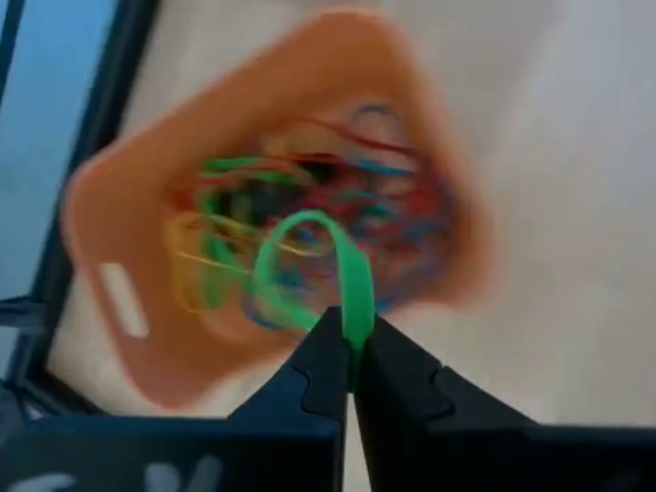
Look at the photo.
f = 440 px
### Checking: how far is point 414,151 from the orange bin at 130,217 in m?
0.179 metres

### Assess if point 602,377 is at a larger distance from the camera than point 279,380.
Yes

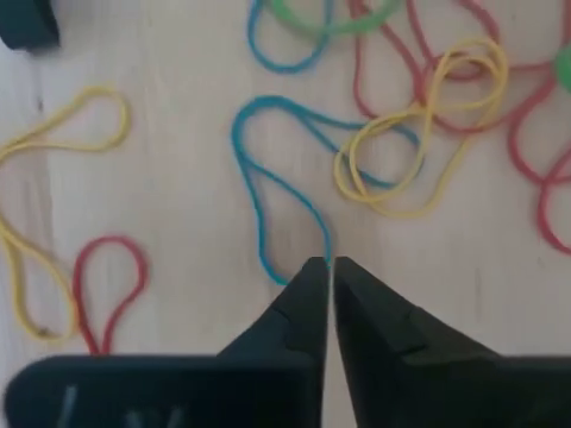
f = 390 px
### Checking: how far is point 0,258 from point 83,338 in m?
0.053 metres

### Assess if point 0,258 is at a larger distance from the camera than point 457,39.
Yes

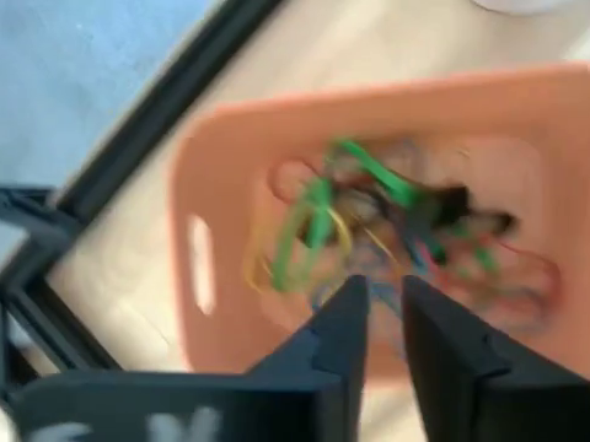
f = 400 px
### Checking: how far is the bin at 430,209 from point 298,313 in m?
0.104 metres

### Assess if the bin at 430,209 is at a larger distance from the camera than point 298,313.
No

